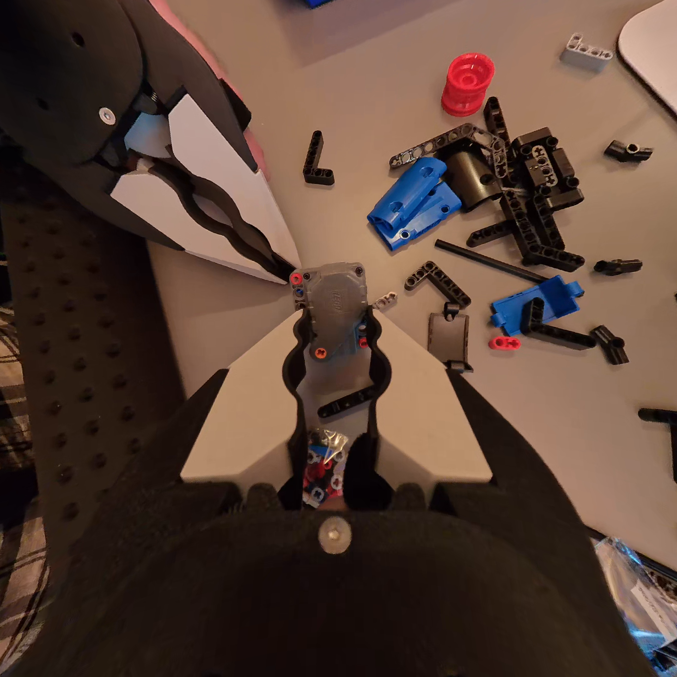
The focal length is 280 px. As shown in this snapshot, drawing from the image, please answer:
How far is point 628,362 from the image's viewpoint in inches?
6.49

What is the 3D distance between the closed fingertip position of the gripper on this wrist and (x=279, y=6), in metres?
0.31

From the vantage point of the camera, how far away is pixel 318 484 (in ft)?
0.56

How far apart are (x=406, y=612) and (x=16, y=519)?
0.877 ft

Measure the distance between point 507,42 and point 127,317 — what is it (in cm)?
35.2

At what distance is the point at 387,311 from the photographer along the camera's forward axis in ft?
0.64

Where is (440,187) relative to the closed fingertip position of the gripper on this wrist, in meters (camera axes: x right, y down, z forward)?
(0.070, -0.089, 0.044)

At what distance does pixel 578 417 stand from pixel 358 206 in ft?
0.65

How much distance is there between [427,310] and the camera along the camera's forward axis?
0.625 ft

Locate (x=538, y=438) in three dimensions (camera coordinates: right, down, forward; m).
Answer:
(0.118, 0.059, 0.168)

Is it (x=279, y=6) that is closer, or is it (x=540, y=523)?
(x=540, y=523)

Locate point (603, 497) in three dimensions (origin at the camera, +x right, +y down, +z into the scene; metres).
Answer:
(0.148, 0.089, 0.159)

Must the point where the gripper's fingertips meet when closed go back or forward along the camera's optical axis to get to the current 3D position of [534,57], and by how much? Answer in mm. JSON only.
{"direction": "forward", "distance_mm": 64}

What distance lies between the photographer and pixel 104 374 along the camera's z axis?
184 millimetres

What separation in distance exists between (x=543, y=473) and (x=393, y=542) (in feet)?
0.13

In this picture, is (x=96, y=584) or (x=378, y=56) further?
(x=378, y=56)

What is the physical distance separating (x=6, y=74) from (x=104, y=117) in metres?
0.03

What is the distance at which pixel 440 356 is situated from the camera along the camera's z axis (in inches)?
7.11

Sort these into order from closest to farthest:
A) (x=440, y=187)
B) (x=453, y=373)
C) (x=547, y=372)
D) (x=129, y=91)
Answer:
(x=453, y=373) → (x=129, y=91) → (x=547, y=372) → (x=440, y=187)

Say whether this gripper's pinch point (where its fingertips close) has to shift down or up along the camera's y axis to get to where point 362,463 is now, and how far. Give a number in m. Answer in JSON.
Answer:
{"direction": "down", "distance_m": 0.091}

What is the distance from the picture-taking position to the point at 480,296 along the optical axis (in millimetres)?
188

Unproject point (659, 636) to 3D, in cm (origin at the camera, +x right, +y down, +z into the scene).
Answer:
(15.6, 14.5, 13.8)

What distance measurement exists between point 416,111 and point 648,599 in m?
0.33

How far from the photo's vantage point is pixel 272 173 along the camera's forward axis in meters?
0.22

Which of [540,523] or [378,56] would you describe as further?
[378,56]

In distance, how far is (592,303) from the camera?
179 mm

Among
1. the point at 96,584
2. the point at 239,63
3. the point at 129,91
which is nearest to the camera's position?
the point at 96,584
